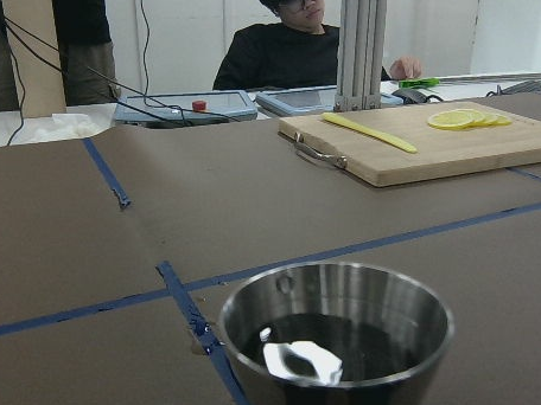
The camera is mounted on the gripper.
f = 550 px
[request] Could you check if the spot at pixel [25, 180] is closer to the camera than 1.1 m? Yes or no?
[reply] yes
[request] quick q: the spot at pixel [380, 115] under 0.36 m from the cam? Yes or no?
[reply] no
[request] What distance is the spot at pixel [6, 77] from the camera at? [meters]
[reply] about 1.510 m
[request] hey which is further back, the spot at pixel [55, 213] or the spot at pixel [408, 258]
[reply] the spot at pixel [55, 213]
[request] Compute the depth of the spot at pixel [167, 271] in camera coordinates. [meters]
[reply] about 0.388 m
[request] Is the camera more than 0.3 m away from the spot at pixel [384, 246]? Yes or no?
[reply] yes
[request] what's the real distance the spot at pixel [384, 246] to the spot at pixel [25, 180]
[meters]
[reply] about 0.362 m
